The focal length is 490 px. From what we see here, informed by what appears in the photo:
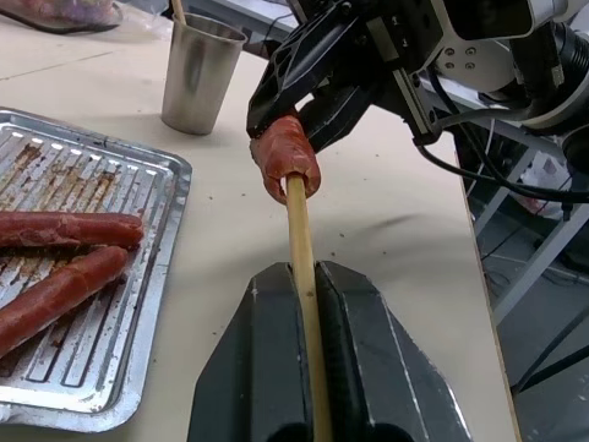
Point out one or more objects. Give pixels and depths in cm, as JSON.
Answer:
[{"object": "wooden skewer", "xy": [303, 249], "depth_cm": 10.0}]

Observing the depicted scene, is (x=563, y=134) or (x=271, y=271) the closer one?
(x=271, y=271)

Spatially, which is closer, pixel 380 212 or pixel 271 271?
pixel 271 271

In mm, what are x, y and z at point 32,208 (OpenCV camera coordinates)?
(-145, -7, 255)

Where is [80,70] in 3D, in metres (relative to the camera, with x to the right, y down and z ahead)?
(-0.208, -0.146, 0.459)

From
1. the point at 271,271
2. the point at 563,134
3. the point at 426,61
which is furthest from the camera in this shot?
the point at 563,134

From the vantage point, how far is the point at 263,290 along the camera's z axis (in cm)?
7.7

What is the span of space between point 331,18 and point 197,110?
0.783 feet

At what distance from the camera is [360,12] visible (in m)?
0.200

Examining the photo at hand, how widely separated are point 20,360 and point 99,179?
5.95 inches

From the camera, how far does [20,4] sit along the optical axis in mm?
518

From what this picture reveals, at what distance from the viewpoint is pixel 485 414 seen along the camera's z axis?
259mm

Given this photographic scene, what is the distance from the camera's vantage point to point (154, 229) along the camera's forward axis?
0.900 ft

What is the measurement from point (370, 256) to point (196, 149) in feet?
0.549

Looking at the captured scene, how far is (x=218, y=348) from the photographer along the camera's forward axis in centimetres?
7.1

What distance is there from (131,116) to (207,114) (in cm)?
6.5

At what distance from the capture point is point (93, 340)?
0.643ft

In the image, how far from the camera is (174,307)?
0.238m
